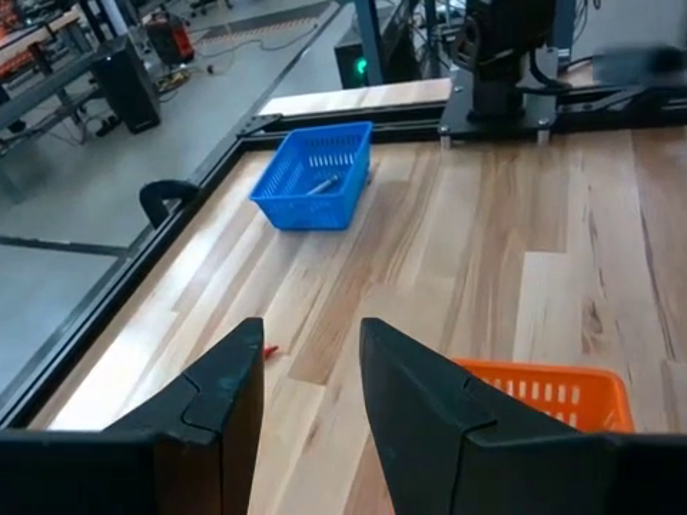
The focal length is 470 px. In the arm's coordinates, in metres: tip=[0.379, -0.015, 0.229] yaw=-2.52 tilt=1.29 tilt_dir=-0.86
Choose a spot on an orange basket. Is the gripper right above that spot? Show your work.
Orange basket: at (578, 394)
Spot straight below the gripper: below the image
Error right in the image: about 0.115 m
Error up in the image: about 0.088 m
Image right, in the arm's axes = (cos(yaw), sin(yaw)) = (cos(-2.52), sin(-2.52)) = (-0.813, -0.582)
Image up, in the arm's axes = (-sin(yaw), cos(yaw)) = (0.582, -0.813)
Move = error right * image right + error up * image up = 0.115 * (-0.813, -0.582) + 0.088 * (0.582, -0.813) = (-0.042, -0.138) m
New position = tip + move = (0.379, -0.015) + (-0.042, -0.138) = (0.337, -0.153) m
Length of the move = sqrt((-0.042)^2 + (-0.138)^2) = 0.144 m
Lined up (within 0.02 m)? 0.144 >= 0.02, so no
